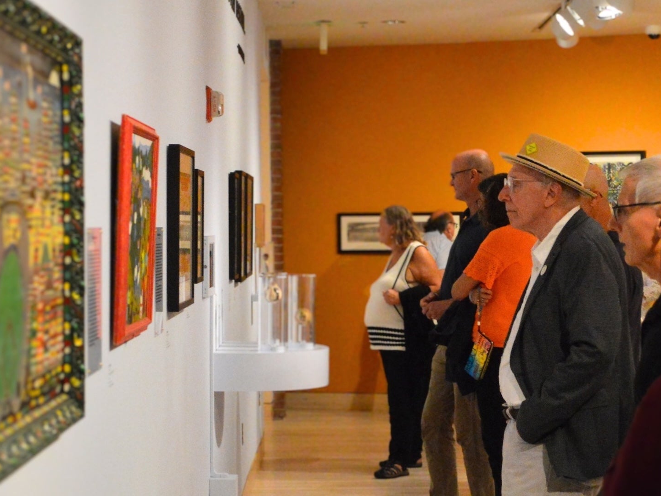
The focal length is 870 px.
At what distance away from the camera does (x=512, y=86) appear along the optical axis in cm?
787

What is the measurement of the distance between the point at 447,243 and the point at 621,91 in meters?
2.17

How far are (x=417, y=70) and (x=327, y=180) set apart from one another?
4.24 ft

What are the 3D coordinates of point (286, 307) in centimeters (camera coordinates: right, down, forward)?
(-19, 25, 371)

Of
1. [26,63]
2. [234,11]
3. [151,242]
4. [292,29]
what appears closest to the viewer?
[26,63]

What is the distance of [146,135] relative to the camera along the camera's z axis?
222 cm

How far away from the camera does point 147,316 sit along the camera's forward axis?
90.7 inches

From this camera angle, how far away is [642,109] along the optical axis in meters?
7.77

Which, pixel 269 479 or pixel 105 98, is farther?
pixel 269 479

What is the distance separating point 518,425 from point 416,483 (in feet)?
9.85

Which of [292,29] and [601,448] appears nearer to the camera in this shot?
[601,448]

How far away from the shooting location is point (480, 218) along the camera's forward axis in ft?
12.7

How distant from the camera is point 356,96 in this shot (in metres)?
8.01

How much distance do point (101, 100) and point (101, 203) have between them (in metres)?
0.22

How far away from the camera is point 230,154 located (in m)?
4.46

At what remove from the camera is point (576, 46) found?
778 cm

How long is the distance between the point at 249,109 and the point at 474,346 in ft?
8.67

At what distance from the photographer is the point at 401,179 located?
314 inches

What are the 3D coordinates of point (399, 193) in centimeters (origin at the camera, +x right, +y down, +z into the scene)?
(63, -50, 797)

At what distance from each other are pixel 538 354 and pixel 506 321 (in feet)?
3.22

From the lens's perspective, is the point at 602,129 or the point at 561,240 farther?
the point at 602,129

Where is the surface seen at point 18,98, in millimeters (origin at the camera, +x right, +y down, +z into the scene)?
(-463, -222, 1283)

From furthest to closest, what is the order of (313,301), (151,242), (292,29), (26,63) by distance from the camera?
(292,29) > (313,301) > (151,242) > (26,63)
